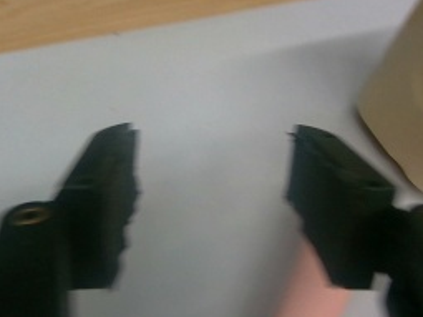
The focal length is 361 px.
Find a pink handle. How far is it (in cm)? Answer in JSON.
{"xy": [310, 309], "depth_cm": 13.8}
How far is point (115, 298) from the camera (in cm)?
16.3
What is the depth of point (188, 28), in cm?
26.2
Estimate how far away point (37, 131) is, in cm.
21.0
